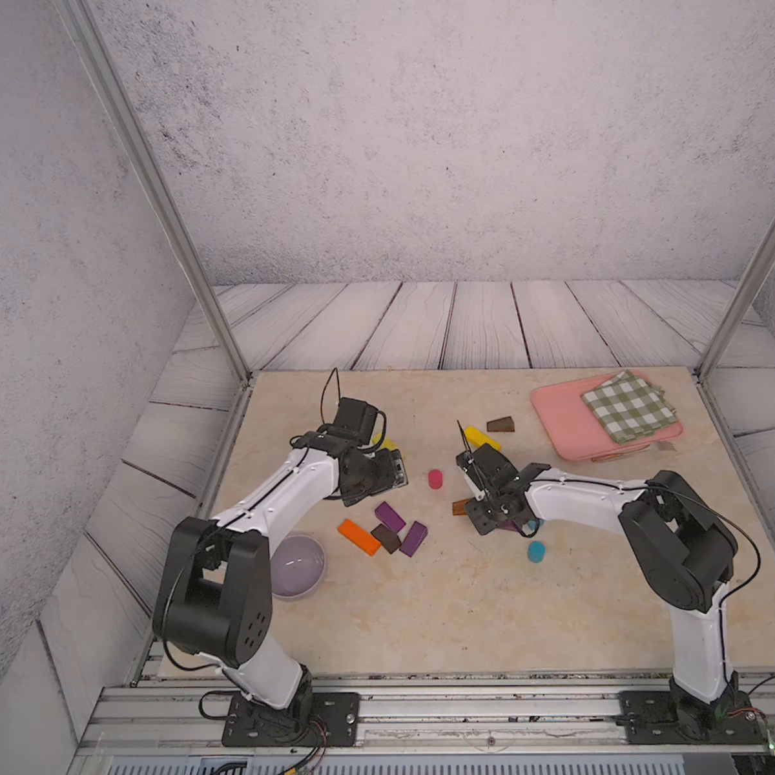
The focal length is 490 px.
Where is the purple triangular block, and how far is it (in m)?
(387, 515), 0.973 m
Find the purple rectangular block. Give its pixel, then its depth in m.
(416, 537), 0.936 m
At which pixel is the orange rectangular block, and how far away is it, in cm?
(349, 528), 96.0 cm
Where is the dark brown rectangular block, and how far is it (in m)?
(388, 540), 0.932 m
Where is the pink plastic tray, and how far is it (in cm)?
(600, 418), 112.5 cm
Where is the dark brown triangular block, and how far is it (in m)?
(506, 425), 1.123 m
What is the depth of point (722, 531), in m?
0.54
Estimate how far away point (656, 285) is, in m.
1.09
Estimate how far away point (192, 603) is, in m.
0.46
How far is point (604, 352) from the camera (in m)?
1.24
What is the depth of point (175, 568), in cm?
46.4
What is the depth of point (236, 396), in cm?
125.4
